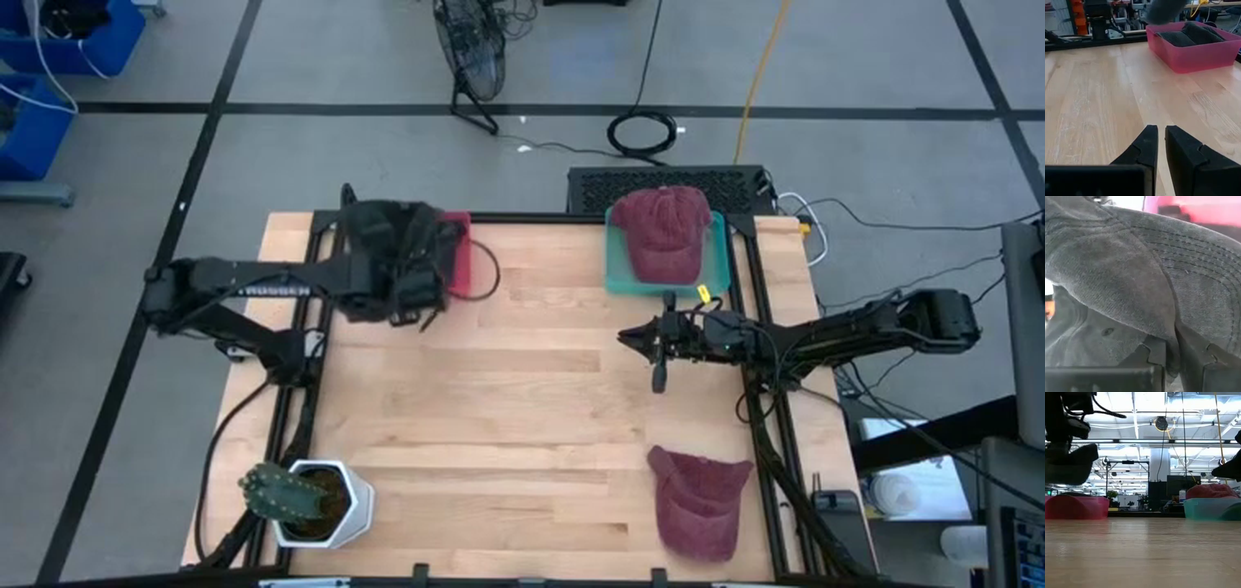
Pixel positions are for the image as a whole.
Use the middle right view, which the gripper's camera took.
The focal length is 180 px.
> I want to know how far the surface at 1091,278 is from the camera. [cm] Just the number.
9
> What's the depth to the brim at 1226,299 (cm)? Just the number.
11
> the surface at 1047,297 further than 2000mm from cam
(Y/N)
Y
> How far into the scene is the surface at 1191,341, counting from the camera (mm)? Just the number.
75
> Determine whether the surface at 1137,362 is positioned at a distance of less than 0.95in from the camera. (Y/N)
N
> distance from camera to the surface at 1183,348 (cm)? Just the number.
8
